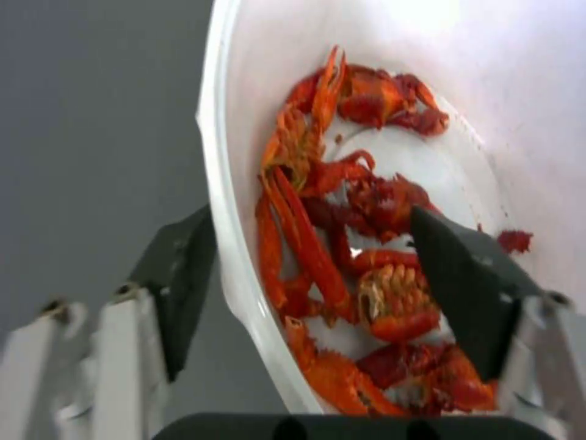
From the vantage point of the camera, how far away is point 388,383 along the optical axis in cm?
14.7

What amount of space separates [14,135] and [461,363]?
0.880 ft

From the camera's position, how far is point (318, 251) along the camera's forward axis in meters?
0.144

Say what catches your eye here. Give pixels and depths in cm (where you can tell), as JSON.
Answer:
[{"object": "crayfish shells", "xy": [342, 244], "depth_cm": 16.5}, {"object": "bowl", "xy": [232, 184]}]

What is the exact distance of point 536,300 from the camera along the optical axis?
79mm

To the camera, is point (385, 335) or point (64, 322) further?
point (385, 335)

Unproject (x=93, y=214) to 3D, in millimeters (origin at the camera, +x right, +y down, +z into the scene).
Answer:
(-116, -3, 170)

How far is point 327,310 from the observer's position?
0.156m

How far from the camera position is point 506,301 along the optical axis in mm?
81

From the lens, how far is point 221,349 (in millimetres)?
163

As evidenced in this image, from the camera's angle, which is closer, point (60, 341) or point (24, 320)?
point (60, 341)

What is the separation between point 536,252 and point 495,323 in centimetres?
14.5

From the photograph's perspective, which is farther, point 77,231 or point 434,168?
point 434,168

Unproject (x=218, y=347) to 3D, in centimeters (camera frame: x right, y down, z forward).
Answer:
(-4.1, 5.2, 16.3)

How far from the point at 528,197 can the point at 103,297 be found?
0.859 feet

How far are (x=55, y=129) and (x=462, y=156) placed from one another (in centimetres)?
26.7

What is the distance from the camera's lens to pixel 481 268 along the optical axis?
90 mm

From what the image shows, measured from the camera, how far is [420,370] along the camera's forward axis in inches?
5.82
